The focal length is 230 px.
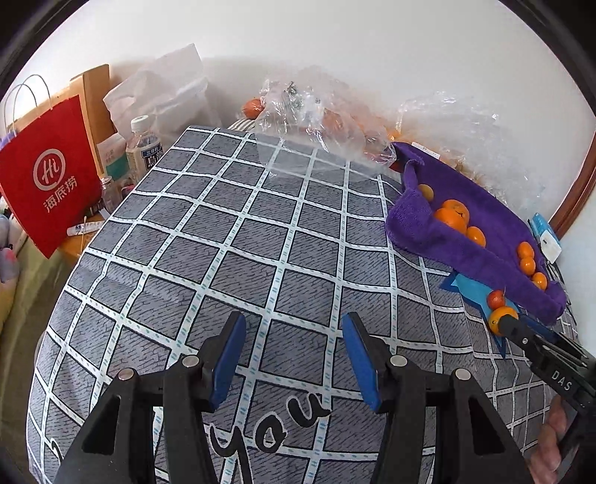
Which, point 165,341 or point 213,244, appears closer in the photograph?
point 165,341

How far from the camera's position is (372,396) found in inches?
2.53

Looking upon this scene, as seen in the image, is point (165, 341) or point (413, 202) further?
point (413, 202)

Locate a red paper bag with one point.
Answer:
(48, 175)

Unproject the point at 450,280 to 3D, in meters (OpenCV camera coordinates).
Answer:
(0.149, 0.021, 0.181)

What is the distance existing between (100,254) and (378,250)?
0.746 ft

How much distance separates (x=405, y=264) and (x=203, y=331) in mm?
162

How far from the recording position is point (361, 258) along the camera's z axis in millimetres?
179

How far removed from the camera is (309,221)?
19.4 cm

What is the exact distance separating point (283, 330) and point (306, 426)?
0.192ft

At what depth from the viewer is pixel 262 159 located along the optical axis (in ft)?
0.756

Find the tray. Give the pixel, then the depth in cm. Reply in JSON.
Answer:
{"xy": [465, 208], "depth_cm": 21.6}

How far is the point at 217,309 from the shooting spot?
0.128 metres

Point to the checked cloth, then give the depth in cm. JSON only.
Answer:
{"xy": [224, 242], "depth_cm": 16.2}

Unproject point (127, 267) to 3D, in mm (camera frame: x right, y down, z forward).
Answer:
(-116, 6, 129)

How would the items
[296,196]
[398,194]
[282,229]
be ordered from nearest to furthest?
[282,229] → [296,196] → [398,194]

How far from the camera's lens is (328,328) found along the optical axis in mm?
138

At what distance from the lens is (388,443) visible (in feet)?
0.130

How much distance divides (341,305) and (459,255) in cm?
13.9

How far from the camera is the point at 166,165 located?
8.22 inches

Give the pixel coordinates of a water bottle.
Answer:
[143, 147]
